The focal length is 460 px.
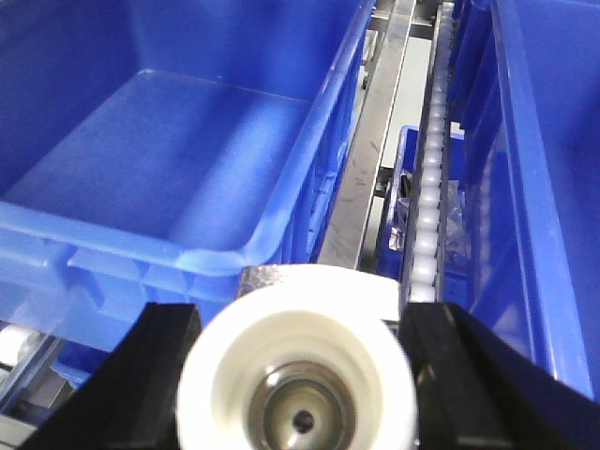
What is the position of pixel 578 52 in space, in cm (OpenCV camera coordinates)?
(30.4, -17.1, 51.1)

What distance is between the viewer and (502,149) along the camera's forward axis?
37.5 cm

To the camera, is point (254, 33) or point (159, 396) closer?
point (159, 396)

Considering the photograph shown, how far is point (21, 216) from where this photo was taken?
239 millimetres

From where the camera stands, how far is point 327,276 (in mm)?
197

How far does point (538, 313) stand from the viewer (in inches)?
8.32

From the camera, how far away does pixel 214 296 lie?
10.04 inches

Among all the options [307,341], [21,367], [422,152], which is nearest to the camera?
[307,341]

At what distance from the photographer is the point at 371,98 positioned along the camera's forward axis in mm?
678

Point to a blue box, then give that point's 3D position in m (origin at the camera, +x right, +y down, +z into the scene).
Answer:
(170, 141), at (-0.155, -0.081, 0.553)

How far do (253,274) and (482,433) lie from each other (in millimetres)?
143

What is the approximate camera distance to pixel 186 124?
0.576 metres

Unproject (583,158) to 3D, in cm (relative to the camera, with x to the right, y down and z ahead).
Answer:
(34.6, -6.1, 57.1)

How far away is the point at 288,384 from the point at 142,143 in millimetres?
495

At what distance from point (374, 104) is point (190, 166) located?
295 mm

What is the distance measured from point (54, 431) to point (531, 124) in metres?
0.325

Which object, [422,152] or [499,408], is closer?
[499,408]

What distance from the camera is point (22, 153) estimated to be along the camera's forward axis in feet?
1.574
